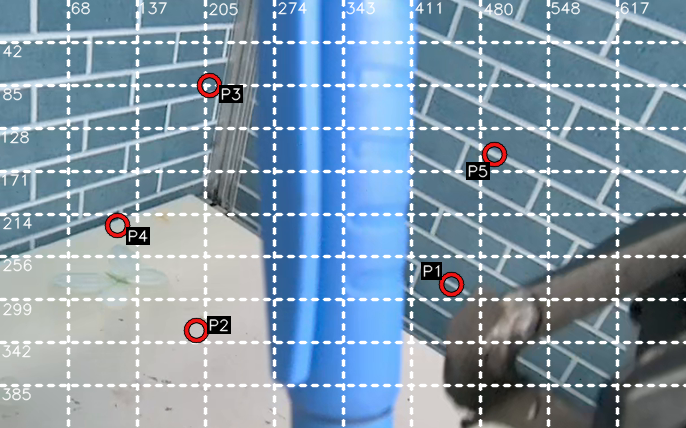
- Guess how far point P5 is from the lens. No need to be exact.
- 70 cm
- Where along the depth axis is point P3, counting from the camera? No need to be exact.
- 81 cm
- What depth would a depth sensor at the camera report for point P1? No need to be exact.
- 77 cm
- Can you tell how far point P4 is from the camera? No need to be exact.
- 73 cm
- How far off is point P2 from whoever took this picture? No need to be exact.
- 62 cm
